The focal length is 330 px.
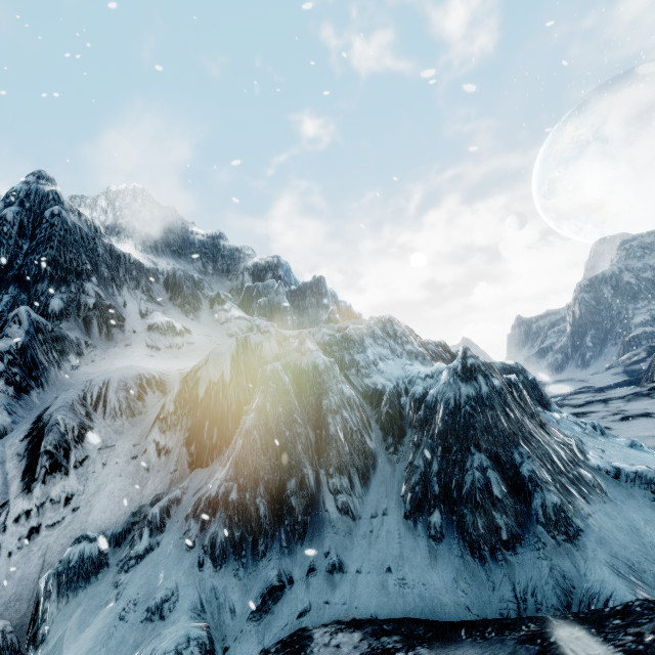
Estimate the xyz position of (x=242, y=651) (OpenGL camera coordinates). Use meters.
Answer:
(-0.98, -3.71, -3.75)

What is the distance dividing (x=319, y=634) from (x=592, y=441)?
605 centimetres

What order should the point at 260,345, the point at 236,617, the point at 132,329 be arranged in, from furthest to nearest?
1. the point at 132,329
2. the point at 260,345
3. the point at 236,617

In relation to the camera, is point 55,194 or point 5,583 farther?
point 55,194

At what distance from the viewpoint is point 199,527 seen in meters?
5.26

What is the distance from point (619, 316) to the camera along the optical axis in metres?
64.9

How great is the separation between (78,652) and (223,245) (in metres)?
34.2

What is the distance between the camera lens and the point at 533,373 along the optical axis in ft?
259

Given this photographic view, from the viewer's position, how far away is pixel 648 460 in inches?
225

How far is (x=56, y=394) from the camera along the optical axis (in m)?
9.14

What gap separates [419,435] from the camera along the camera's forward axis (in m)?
5.78

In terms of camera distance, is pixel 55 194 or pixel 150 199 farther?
pixel 150 199

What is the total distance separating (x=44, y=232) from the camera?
16.8 metres

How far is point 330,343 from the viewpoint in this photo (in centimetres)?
878

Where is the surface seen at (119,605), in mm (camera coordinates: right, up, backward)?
(-2795, -3728, -4395)

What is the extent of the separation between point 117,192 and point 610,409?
143 ft

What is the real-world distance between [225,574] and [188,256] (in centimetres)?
3241

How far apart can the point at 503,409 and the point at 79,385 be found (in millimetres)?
10239

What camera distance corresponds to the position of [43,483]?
19.5ft

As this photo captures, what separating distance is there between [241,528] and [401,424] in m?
3.33

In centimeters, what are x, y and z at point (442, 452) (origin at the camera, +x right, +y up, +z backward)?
(183, -200, -522)

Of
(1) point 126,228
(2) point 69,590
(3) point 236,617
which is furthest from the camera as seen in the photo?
(1) point 126,228
